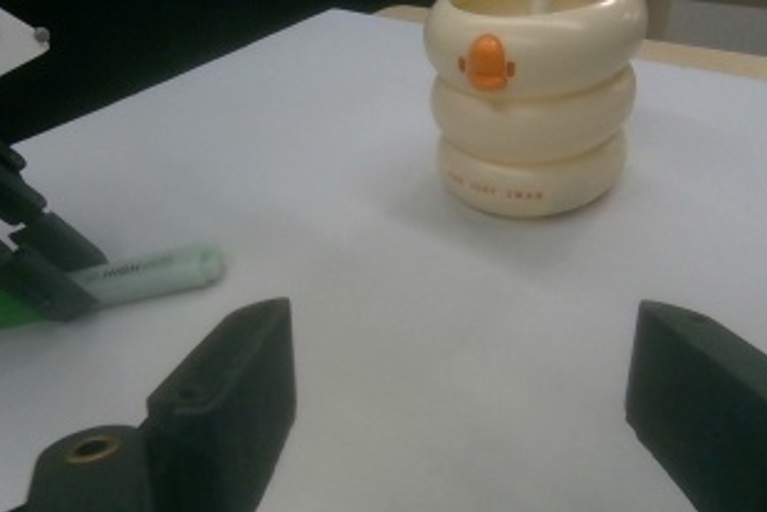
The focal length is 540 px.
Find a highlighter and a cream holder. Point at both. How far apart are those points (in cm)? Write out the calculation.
Highlighter: pixel (184, 268), depth ≈ 27.3 cm
Cream holder: pixel (535, 82), depth ≈ 22.9 cm
Difference in the image plane ≈ 18.5 cm
Depth difference = 27.3 − 22.9 = 4.4 cm
Straight-line distance = √(difference in the image plane² + depth difference²) = √(18.5² + 4.4²) = 19.0 cm
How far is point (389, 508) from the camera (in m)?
0.181
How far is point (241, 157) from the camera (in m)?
0.378
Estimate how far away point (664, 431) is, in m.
0.090
